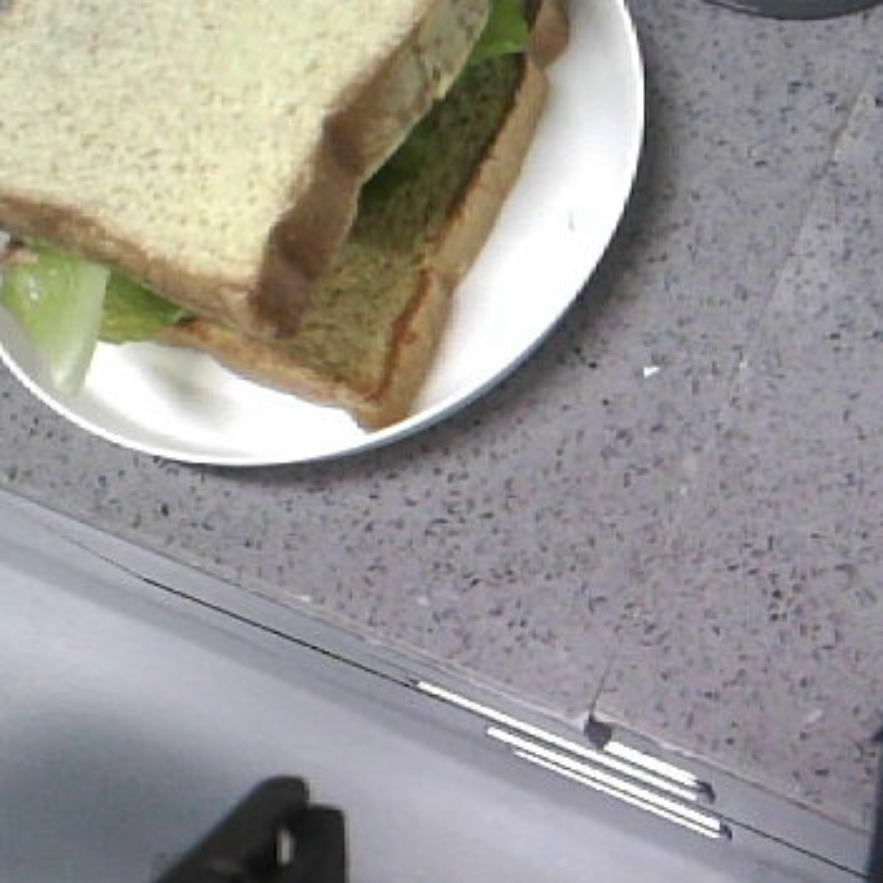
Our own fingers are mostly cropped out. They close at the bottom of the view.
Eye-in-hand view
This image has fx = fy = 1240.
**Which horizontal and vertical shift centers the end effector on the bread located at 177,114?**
left 0.091 metres / up 0.058 metres

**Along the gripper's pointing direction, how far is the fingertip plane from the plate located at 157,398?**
0.211 metres

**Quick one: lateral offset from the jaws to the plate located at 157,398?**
left 0.112 metres

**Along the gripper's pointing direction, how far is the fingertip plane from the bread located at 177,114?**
0.185 metres

